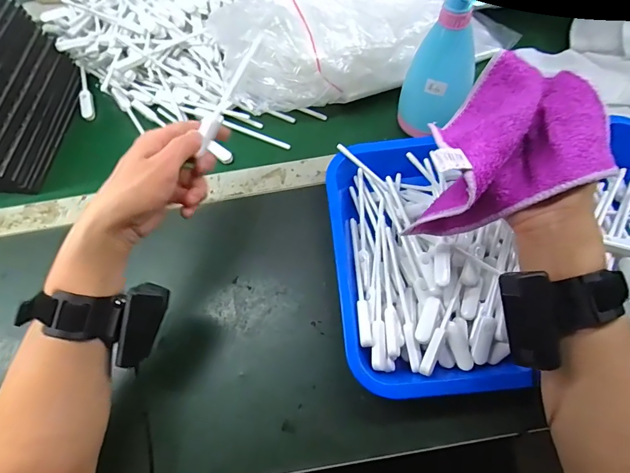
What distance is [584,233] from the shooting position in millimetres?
274

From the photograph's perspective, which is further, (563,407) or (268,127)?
(268,127)

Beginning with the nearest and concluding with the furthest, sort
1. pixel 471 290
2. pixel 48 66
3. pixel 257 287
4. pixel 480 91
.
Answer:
pixel 480 91, pixel 471 290, pixel 257 287, pixel 48 66

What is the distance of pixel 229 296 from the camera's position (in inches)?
16.69

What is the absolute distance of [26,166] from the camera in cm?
48.5

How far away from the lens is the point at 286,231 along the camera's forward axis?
464 millimetres

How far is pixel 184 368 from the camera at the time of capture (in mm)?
406

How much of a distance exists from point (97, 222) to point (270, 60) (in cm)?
27.7

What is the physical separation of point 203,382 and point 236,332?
0.194ft

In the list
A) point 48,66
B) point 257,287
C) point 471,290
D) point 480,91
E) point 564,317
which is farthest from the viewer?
point 48,66

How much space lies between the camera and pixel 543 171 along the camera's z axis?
27.9 cm

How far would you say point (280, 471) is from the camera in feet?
1.149

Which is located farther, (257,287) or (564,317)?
(257,287)

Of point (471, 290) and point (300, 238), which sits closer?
point (471, 290)

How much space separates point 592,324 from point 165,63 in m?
0.572

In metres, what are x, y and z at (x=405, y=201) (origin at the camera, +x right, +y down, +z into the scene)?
(0.100, -0.038, 0.413)

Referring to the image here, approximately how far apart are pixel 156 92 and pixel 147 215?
27.5 cm

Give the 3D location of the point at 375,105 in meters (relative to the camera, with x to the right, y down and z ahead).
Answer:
(0.080, -0.172, 0.496)

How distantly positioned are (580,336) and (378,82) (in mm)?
356

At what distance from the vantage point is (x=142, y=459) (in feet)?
1.210

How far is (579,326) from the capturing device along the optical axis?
0.883 ft

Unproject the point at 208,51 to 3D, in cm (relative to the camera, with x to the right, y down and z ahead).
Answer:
(-14.6, -25.3, 52.7)

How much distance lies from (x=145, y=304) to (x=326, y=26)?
34.7 centimetres
